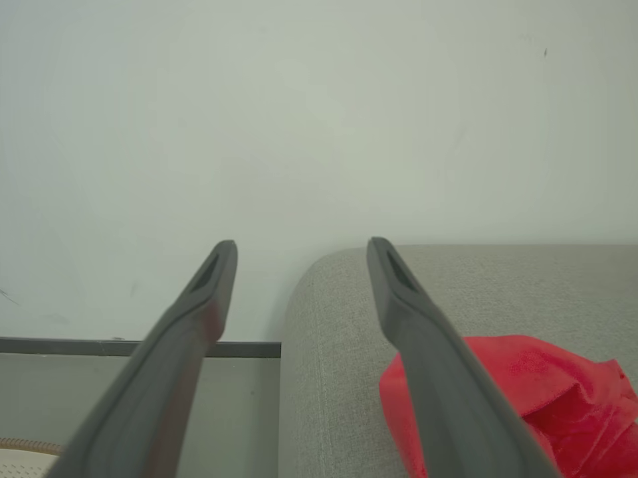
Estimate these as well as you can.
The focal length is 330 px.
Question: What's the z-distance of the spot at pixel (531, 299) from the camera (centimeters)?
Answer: roughly 33.6 cm

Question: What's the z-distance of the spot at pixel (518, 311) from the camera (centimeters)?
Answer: roughly 32.0 cm

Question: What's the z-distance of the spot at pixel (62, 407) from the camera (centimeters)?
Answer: roughly 52.9 cm

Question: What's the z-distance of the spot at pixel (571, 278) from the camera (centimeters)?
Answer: roughly 37.5 cm

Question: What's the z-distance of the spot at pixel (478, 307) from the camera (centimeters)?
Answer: roughly 32.5 cm

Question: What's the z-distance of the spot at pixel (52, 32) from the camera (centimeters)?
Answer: roughly 32.3 cm

